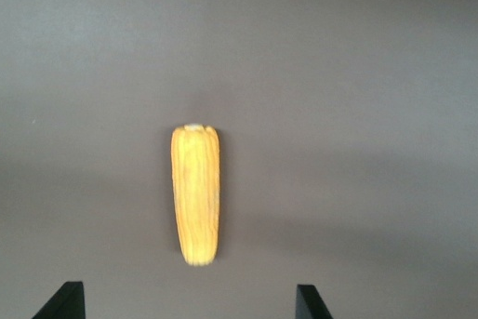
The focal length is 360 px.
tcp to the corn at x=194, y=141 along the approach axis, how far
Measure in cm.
20.8
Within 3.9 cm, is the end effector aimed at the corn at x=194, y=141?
nope
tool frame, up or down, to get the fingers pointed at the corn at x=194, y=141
up
